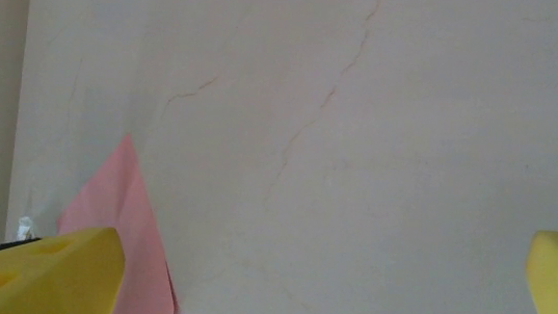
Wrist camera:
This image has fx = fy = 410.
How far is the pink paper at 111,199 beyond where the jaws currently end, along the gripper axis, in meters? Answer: Something like 0.273 m.
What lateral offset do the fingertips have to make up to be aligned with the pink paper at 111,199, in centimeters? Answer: Probably 22.8 cm to the left.
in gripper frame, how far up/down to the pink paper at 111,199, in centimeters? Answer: Go 21.7 cm down.
